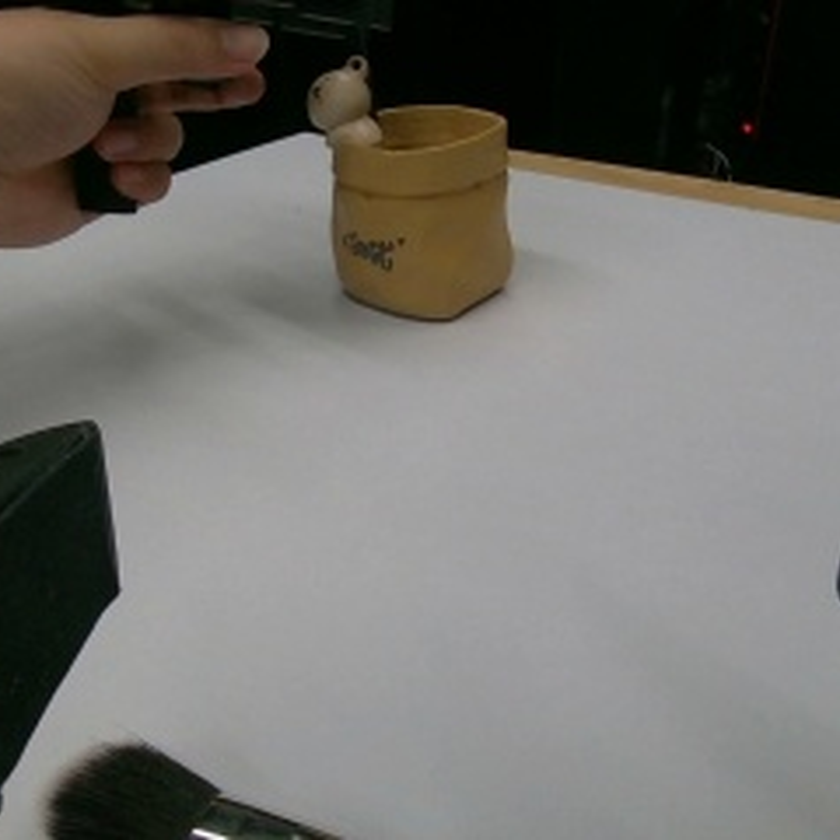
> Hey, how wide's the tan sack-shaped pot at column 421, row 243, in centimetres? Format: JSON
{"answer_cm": 7.6}
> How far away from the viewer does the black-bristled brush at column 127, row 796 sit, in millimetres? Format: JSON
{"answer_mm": 161}
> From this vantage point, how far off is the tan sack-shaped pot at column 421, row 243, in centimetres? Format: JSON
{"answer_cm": 32.1}
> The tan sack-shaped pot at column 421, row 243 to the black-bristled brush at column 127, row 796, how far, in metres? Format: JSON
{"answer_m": 0.232}
